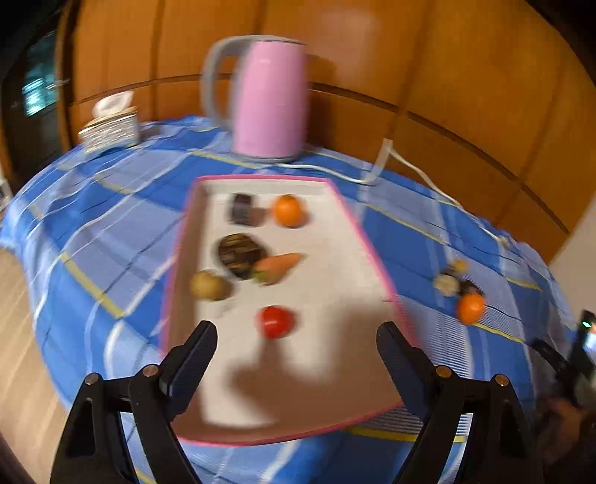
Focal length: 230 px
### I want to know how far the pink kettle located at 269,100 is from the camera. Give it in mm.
~308 mm.

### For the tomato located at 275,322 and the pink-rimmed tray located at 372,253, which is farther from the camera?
The pink-rimmed tray.

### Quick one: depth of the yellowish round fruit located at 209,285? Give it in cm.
~17.7 cm.

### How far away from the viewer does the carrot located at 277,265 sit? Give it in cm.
~20.9 cm.

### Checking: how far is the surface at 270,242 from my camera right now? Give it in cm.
~25.4 cm.

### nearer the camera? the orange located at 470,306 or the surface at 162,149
The orange located at 470,306.

